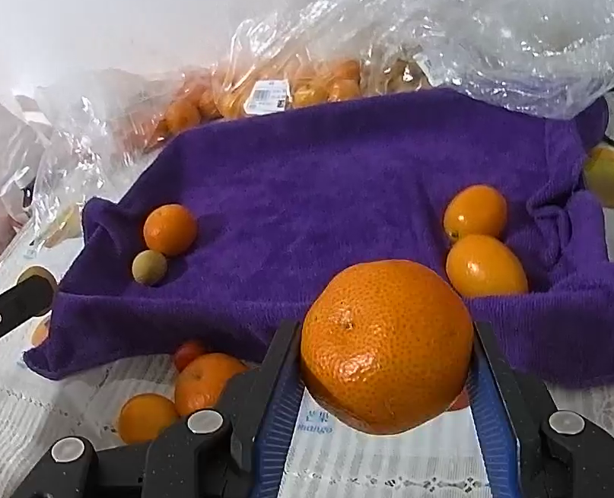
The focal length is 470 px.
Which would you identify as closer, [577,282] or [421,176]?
[577,282]

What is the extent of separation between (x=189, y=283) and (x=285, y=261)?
7.0 cm

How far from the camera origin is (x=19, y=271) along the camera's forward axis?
42.4 centimetres

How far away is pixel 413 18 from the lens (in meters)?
0.36

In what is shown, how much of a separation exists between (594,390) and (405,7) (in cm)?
35.1

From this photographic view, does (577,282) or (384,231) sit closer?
(577,282)

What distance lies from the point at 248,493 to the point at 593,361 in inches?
6.01

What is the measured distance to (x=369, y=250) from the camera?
270 millimetres

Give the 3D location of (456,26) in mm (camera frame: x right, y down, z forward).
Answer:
(115, -176, 328)

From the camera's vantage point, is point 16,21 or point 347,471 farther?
point 16,21

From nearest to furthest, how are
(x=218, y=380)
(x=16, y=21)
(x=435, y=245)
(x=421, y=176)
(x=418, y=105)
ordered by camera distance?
1. (x=218, y=380)
2. (x=435, y=245)
3. (x=421, y=176)
4. (x=418, y=105)
5. (x=16, y=21)

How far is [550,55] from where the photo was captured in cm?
28.3

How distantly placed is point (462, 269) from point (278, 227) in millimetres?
145

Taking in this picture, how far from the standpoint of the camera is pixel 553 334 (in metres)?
0.16

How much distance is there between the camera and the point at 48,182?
0.46 metres

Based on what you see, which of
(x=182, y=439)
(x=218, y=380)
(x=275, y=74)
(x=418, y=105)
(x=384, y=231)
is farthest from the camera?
(x=275, y=74)

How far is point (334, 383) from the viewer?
0.10 metres

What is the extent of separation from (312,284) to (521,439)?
0.20 metres

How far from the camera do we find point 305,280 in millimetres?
270

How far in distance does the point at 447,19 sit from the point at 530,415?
0.34 meters

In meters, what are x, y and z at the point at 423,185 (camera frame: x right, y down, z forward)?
(0.076, -0.042, 0.299)

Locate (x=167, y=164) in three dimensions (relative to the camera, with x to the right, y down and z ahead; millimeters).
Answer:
(-127, -73, 404)

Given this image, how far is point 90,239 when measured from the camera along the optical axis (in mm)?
332
